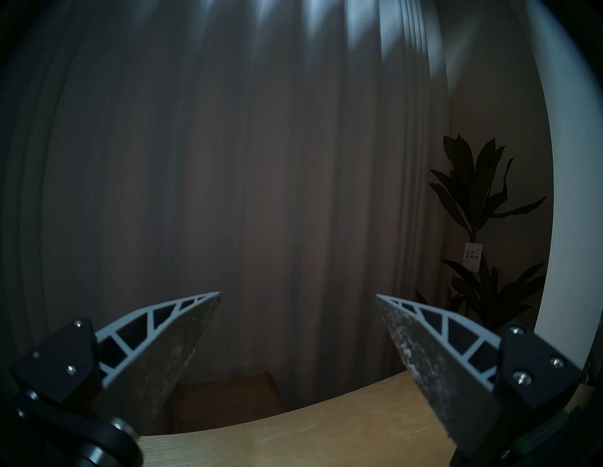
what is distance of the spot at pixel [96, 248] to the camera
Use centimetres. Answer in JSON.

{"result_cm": 65.2}

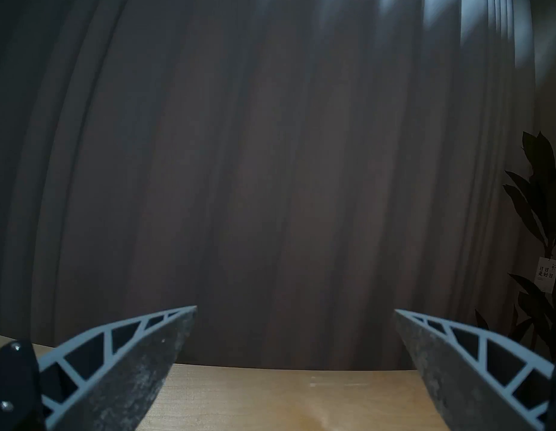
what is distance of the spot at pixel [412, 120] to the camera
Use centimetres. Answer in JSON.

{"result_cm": 109.1}

